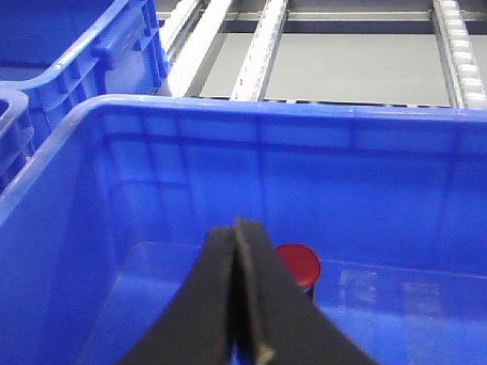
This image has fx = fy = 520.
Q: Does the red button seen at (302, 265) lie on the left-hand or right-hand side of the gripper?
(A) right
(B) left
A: A
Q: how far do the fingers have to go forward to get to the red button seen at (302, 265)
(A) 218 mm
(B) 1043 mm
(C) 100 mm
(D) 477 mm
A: A
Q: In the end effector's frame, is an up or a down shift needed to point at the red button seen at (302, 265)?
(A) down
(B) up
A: A
